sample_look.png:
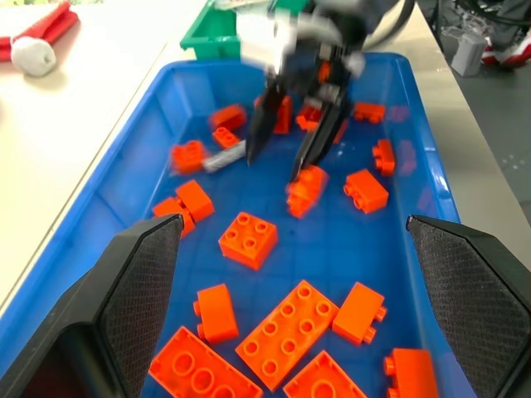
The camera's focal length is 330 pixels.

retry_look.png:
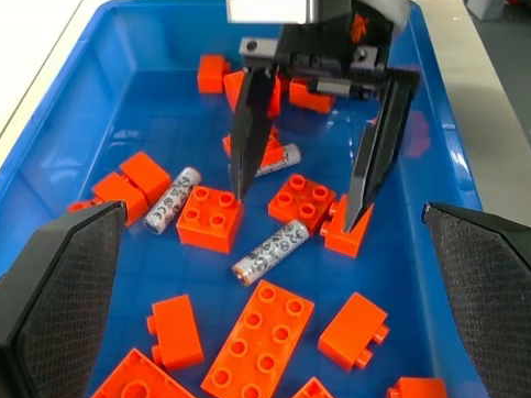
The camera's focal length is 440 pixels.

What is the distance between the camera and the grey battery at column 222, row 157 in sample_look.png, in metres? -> Estimated at 0.283 m.
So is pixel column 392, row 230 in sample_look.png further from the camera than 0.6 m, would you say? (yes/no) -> No
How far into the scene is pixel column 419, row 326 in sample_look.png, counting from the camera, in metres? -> I'd estimate 0.184 m.
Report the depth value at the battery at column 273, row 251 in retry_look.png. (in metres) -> Its depth is about 0.228 m.
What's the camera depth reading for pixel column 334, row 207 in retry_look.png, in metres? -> It's 0.246 m away.
